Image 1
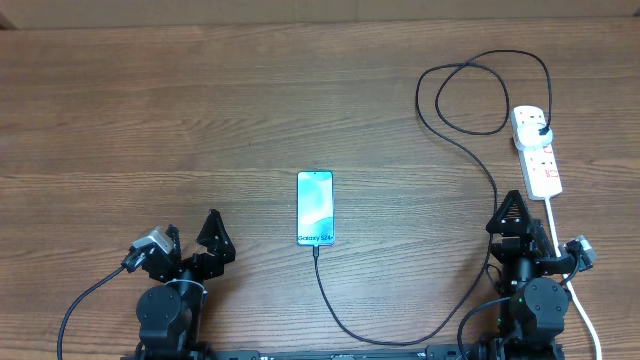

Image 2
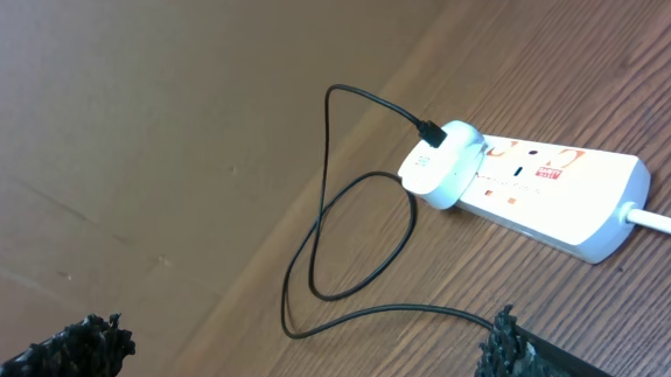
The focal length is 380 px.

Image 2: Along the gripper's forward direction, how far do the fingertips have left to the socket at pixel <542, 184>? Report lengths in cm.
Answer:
15.8
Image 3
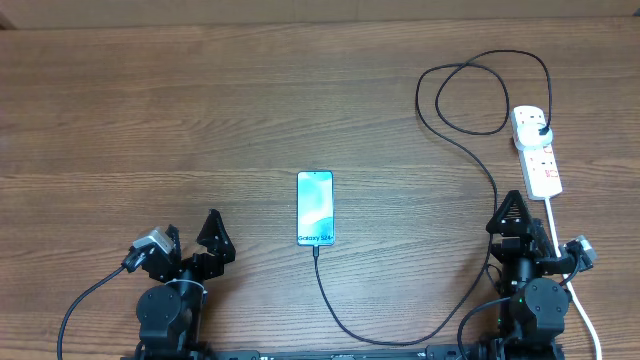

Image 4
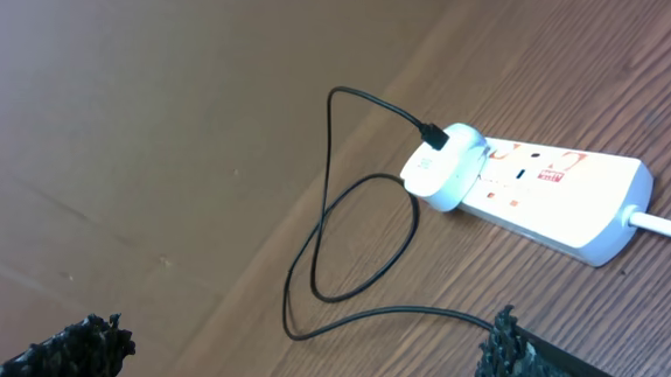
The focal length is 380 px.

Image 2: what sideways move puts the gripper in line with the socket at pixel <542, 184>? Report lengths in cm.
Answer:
right by 15.5
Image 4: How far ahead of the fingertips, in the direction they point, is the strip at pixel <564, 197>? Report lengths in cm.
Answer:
14.1
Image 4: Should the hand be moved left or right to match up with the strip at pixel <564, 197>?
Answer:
right
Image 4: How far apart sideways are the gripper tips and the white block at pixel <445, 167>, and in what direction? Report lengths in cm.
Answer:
right by 10.9
